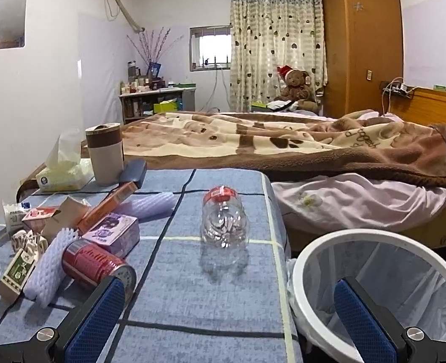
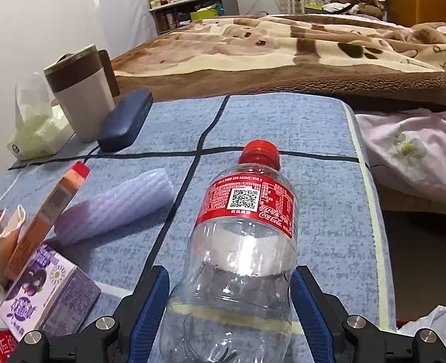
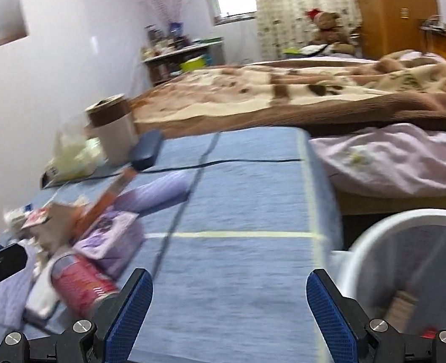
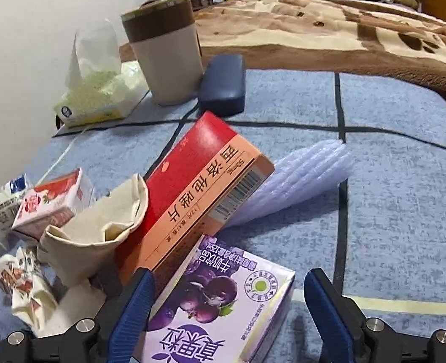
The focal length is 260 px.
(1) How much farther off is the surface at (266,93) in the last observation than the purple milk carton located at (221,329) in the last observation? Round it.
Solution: 19 centimetres
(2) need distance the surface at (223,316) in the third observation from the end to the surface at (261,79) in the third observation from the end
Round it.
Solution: 49 centimetres
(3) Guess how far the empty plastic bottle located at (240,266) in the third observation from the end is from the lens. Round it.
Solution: 10 centimetres
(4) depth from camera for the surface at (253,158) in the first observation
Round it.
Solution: 83 centimetres
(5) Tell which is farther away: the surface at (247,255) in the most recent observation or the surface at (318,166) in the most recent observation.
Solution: the surface at (318,166) in the most recent observation
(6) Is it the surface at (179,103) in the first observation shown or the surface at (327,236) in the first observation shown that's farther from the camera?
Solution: the surface at (179,103) in the first observation shown
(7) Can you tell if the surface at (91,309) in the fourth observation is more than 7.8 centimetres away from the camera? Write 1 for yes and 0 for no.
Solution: 1
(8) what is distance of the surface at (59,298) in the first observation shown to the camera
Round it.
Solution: 23 centimetres
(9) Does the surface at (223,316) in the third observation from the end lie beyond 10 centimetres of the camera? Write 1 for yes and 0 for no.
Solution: 0
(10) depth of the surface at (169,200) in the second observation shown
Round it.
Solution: 20 centimetres
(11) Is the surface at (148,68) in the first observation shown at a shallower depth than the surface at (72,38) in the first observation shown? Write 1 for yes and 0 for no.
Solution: 0
